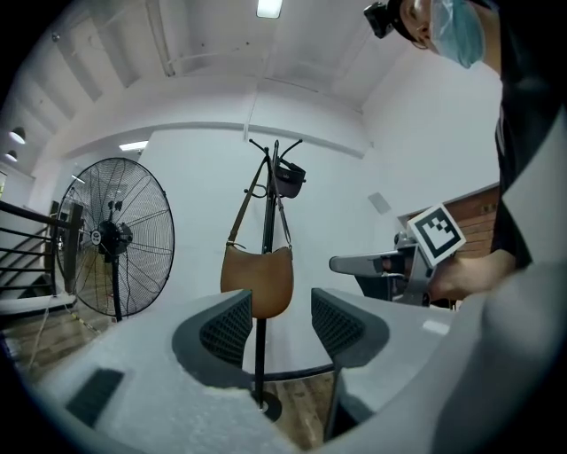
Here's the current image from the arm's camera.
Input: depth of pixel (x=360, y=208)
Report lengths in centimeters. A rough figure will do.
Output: 116 centimeters
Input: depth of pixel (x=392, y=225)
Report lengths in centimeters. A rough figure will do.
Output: 110 centimeters
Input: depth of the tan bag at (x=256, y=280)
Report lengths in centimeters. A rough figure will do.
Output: 43 centimeters
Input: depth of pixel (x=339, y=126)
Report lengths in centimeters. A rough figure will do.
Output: 131 centimeters
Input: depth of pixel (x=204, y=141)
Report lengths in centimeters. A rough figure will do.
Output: 99 centimeters
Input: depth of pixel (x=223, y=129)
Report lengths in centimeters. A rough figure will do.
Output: 105 centimeters
